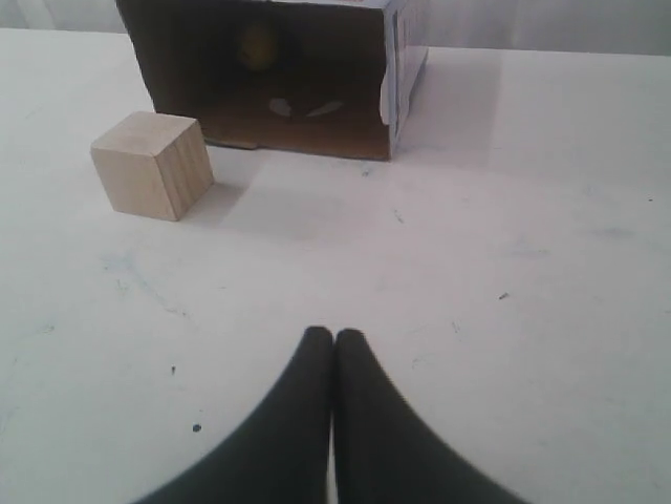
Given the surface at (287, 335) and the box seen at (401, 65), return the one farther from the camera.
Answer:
the box seen at (401, 65)
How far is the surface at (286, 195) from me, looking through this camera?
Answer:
43.4cm
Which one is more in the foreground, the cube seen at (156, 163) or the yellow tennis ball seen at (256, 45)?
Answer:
the cube
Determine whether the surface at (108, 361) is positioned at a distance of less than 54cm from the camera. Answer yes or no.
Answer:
yes
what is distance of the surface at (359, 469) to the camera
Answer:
6.6cm
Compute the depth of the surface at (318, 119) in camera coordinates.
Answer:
53.3cm
